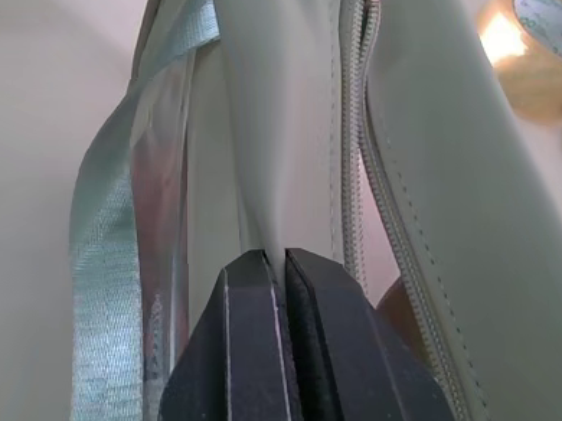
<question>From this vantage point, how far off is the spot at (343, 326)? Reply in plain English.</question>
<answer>The spot at (343, 326) has a depth from the camera of 7.0 cm.</answer>
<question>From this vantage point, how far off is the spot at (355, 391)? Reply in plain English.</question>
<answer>The spot at (355, 391) has a depth from the camera of 6.2 cm.</answer>
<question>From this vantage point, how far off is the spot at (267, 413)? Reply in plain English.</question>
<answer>The spot at (267, 413) has a depth from the camera of 6.0 cm.</answer>
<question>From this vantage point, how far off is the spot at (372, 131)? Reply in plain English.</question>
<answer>The spot at (372, 131) has a depth from the camera of 12.3 cm.</answer>
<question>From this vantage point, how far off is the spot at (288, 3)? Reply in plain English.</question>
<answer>The spot at (288, 3) has a depth from the camera of 11.7 cm.</answer>
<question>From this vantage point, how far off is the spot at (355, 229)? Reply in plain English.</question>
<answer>The spot at (355, 229) has a depth from the camera of 10.5 cm.</answer>
